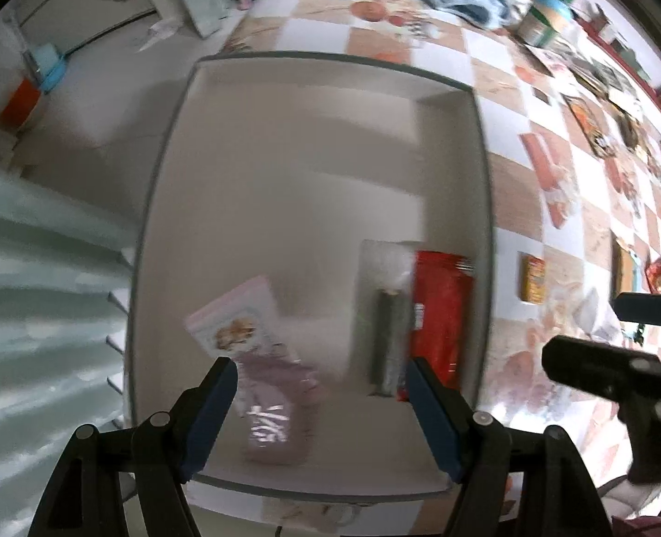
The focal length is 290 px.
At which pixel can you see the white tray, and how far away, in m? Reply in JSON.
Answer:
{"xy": [281, 69], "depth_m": 0.175}

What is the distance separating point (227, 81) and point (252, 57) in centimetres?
3.4

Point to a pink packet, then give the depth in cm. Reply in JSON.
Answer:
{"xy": [263, 379], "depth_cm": 14.8}

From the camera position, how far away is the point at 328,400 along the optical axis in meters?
0.165

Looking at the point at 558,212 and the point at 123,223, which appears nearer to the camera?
the point at 558,212

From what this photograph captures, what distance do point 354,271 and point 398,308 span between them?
0.035m

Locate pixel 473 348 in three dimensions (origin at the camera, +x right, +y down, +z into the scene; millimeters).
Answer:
(88, 47, 153)

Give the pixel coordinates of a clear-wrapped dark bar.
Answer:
(387, 325)

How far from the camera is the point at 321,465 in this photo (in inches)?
6.26

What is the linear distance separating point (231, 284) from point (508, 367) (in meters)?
0.208

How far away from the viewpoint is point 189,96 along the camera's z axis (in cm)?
16.1

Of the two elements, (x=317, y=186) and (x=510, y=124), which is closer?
(x=317, y=186)

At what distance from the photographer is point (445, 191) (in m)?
0.186

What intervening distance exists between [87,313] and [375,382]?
2.562ft

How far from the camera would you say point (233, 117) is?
18.6cm

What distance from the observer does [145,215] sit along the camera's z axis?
146 millimetres

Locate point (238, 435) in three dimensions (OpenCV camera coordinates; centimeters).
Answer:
(-6.1, 11.1, 16.0)

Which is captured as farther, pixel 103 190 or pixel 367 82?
pixel 103 190

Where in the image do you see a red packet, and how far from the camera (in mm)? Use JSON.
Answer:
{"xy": [439, 315], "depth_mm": 163}

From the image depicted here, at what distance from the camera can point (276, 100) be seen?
0.189 m

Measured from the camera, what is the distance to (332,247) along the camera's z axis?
0.177 m
